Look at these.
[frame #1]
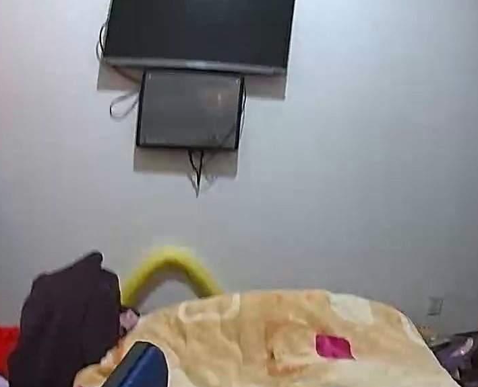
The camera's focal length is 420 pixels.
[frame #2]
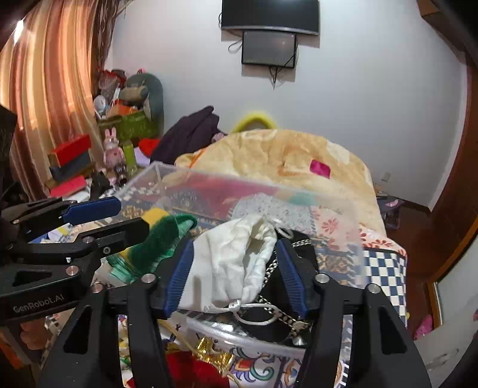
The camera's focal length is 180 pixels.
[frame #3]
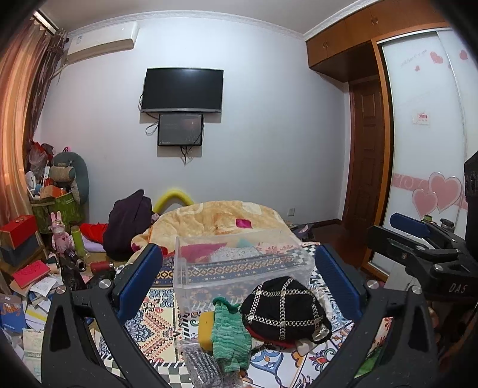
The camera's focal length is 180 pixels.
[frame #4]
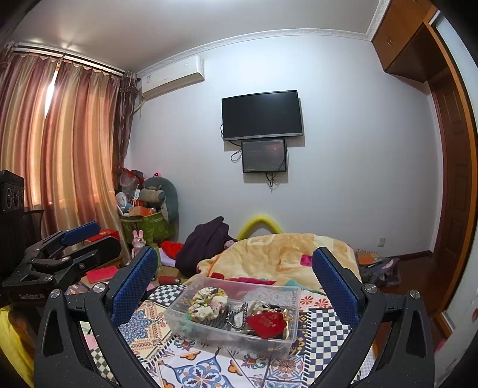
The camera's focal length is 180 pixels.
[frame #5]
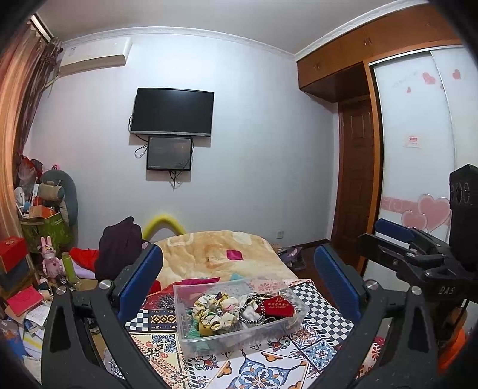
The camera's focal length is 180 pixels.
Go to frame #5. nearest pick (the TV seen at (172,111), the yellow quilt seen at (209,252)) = yellow quilt
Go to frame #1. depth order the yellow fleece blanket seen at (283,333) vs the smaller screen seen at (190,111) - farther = smaller screen
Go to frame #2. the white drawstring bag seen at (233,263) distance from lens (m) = 0.13
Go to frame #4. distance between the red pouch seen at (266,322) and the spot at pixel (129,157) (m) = 2.51
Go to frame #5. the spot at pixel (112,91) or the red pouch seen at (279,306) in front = red pouch seen at (279,306)
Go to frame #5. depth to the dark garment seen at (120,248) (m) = 0.77
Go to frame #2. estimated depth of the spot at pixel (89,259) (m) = 0.07
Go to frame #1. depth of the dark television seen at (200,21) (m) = 1.53
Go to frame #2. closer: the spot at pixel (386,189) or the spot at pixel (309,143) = spot at pixel (309,143)
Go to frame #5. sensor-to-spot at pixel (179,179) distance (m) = 1.62
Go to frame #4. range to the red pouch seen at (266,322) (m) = 0.27
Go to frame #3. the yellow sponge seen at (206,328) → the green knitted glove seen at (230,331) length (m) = 0.03
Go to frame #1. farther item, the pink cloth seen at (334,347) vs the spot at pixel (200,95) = spot at pixel (200,95)
